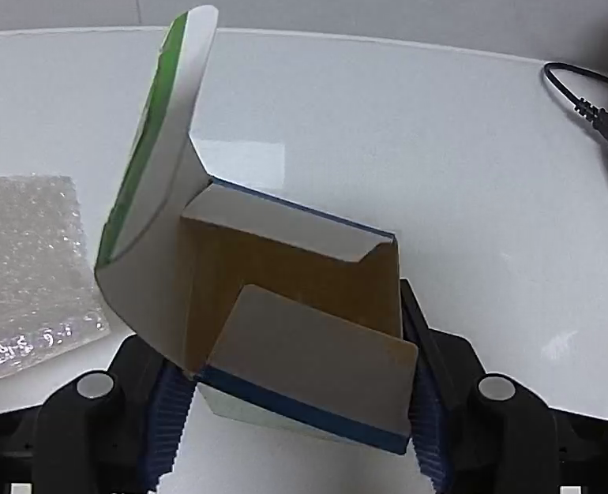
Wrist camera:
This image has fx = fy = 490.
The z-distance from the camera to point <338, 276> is 93 millimeters.
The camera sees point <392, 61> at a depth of 407 millimeters.
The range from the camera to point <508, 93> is 403 millimeters.
